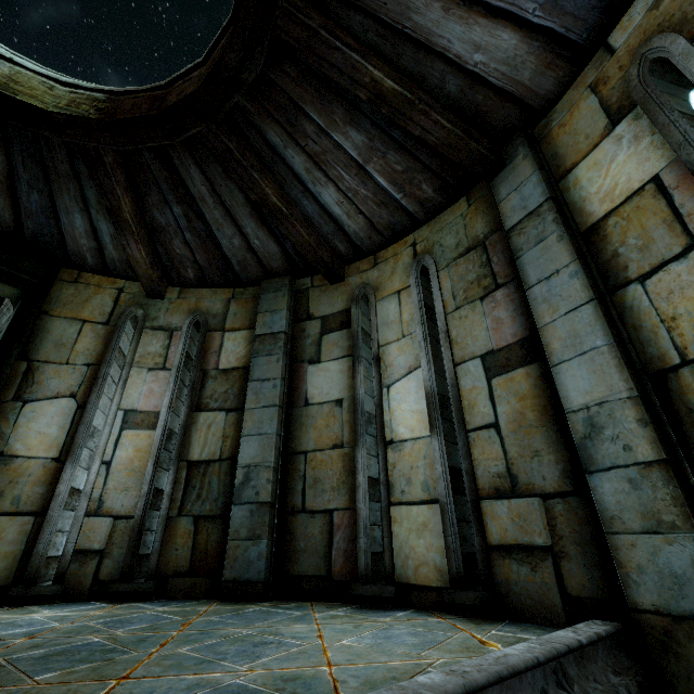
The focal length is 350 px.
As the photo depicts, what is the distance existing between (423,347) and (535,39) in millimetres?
2836

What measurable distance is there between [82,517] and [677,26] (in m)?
6.85

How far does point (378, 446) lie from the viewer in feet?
12.3

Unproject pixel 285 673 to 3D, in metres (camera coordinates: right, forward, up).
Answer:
(-0.28, 1.60, -1.51)

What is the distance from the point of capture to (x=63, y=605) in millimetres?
3439

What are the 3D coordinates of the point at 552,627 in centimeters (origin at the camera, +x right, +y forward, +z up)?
(138, 233, -188)

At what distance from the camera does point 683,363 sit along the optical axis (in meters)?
2.08

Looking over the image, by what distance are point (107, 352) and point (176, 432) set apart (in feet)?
4.80

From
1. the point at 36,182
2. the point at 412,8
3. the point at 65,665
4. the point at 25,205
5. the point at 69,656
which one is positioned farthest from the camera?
the point at 25,205

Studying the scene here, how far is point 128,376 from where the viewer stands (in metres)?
4.80

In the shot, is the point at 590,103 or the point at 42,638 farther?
the point at 590,103

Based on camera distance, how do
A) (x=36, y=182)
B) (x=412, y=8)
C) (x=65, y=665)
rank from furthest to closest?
(x=36, y=182)
(x=412, y=8)
(x=65, y=665)

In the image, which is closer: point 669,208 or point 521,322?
point 669,208

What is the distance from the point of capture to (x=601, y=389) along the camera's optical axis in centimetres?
234

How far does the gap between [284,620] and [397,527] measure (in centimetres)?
124

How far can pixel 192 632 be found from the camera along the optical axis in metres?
2.34

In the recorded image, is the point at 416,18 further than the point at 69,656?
Yes

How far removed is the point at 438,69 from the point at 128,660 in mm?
4698

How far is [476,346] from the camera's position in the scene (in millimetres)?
3439

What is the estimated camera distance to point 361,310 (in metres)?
4.79

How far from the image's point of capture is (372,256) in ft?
16.6

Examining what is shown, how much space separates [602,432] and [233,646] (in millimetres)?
2631

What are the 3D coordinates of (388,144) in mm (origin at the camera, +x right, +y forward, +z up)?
(438, 3645, 2124)
